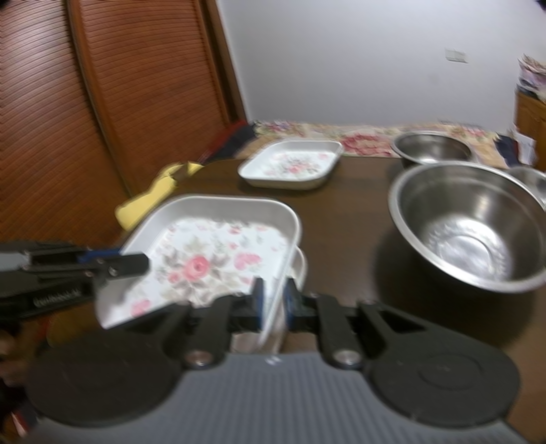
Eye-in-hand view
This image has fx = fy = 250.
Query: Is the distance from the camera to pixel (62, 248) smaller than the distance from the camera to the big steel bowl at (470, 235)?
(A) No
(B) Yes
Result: B
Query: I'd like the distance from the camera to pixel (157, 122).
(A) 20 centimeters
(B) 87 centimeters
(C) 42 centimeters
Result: B
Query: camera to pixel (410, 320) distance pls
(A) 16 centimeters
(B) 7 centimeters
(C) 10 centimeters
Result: B
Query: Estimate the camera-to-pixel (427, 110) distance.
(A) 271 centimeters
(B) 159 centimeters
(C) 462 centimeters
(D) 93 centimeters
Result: B
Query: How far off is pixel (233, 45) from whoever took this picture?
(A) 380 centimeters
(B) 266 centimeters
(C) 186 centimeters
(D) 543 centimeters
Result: C
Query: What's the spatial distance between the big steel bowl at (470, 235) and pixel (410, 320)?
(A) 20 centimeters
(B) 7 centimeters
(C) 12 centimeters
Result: A
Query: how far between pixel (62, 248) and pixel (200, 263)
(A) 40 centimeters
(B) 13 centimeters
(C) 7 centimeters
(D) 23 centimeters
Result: B
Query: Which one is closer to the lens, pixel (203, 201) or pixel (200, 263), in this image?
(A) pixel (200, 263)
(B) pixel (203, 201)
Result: A
